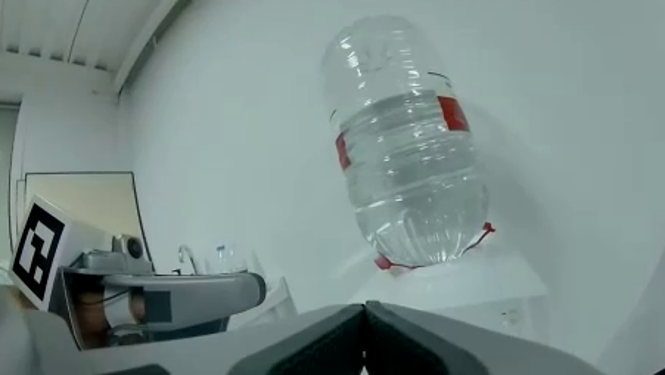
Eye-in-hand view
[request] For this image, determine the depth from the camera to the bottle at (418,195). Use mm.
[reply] It's roughly 301 millimeters from the lens.
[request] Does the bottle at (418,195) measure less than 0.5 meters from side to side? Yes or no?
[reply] Yes.
